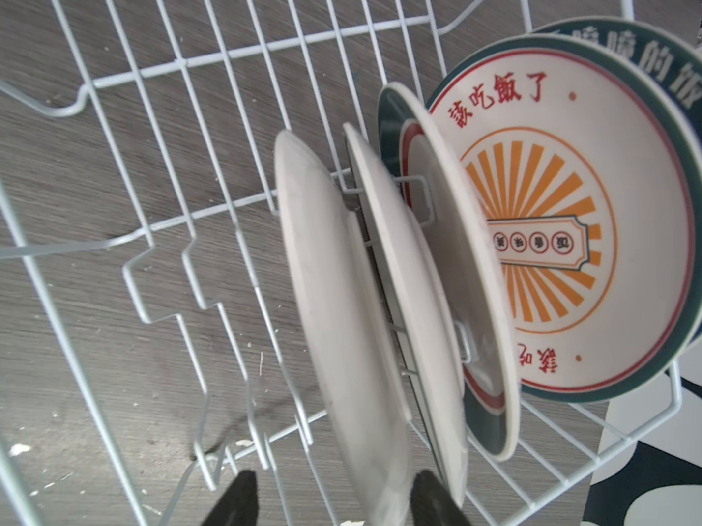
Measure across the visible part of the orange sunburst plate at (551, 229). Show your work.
True size ≈ 14.3 cm
Opposite edges: (533, 35), (650, 378)
Apparent size = √((650 - 533)² + (378 - 35)²) = 362 px
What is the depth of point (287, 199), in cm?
10.1
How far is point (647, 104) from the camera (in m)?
0.118
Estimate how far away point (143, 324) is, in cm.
22.2
